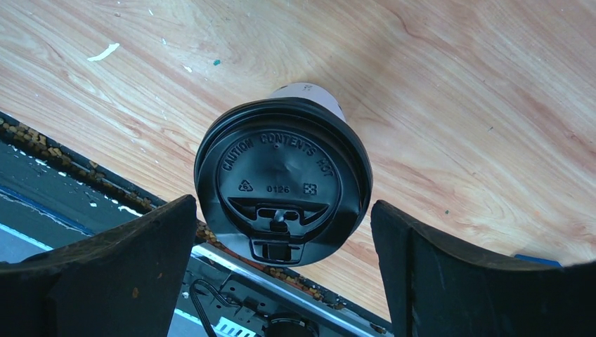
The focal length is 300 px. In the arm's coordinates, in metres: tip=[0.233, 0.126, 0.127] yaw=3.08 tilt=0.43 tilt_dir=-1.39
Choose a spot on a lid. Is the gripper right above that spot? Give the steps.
Lid: at (284, 177)
Spot straight below the gripper: (283, 203)
Offset right in the picture ≈ 0.001 m
Offset up in the picture ≈ 0.016 m
Picture right, in the arm's axes = (cos(yaw), sin(yaw)) = (cos(3.08), sin(3.08)) = (-0.998, 0.062)
Picture up, in the arm's axes = (-sin(yaw), cos(yaw)) = (-0.062, -0.998)
Move = offset right * picture right + offset up * picture up = 0.001 * (-0.998, 0.062) + 0.016 * (-0.062, -0.998) = (-0.002, -0.016) m
New position = tip + move = (0.233, 0.126) + (-0.002, -0.016) = (0.231, 0.110) m
Length of the move = sqrt((-0.002)^2 + (-0.016)^2) = 0.016 m
Lined up (within 0.02 m)? 0.016 < 0.02, so yes
